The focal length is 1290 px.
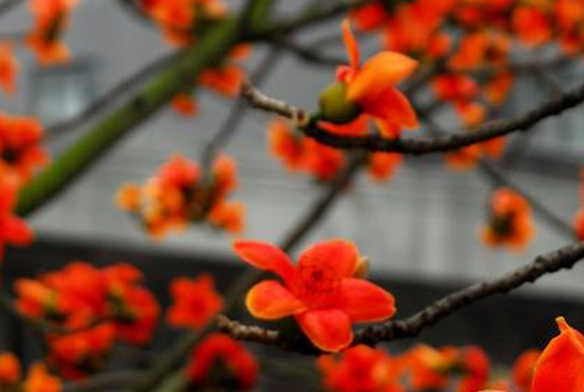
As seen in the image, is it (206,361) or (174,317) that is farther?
(174,317)

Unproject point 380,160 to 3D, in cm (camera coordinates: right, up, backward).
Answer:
(30, 12, -436)

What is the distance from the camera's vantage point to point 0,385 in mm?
3808

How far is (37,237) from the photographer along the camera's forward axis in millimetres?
12488

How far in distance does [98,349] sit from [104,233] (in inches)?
362

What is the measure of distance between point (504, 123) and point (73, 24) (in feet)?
50.9

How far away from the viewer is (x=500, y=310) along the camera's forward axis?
54.0ft

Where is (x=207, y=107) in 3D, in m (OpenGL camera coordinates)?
(-1.05, 1.11, -16.21)

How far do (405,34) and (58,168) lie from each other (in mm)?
1482

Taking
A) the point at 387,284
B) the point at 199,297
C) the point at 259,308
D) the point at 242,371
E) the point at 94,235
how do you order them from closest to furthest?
1. the point at 259,308
2. the point at 242,371
3. the point at 199,297
4. the point at 94,235
5. the point at 387,284

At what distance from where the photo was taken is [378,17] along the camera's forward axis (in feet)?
13.6

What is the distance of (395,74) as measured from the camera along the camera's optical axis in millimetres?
1358

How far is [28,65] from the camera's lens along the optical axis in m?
16.5

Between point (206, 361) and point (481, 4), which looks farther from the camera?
point (481, 4)

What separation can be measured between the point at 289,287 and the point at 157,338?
13.0 meters

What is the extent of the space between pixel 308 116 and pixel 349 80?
0.20 ft

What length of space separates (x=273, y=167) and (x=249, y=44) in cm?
1019

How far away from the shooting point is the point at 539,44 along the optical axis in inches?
177

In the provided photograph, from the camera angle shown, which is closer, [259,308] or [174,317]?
[259,308]

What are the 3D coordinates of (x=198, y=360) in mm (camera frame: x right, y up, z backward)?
(-242, -425, -3328)

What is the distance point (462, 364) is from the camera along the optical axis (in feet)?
15.0

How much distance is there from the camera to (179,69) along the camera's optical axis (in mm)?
3515

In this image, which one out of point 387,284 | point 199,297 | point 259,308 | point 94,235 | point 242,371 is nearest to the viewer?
point 259,308
